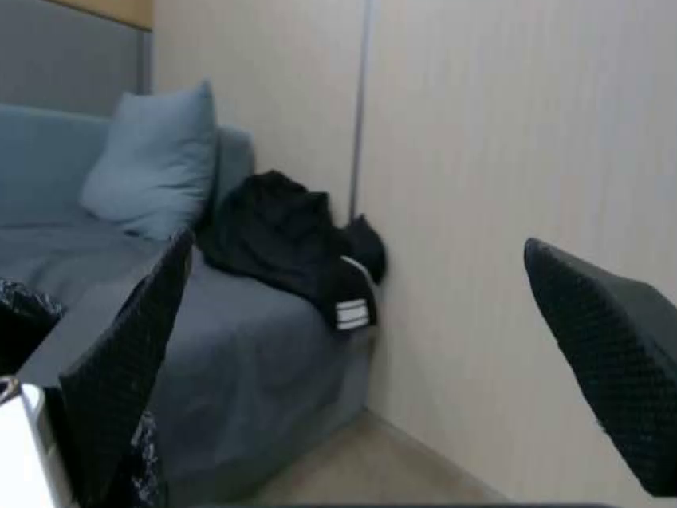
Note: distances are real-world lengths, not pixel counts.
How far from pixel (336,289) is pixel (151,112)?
It comes to 772 millimeters.
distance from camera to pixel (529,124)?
That's 781 millimeters.
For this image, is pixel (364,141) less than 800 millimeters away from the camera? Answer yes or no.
No.
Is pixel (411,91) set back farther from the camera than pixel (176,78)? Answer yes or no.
No.
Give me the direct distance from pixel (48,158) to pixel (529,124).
It comes to 1558 millimeters.
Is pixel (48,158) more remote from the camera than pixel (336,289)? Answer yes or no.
Yes.
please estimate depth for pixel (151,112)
About 1201 millimeters from the camera.
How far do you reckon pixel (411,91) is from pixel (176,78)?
roughly 1110 millimeters
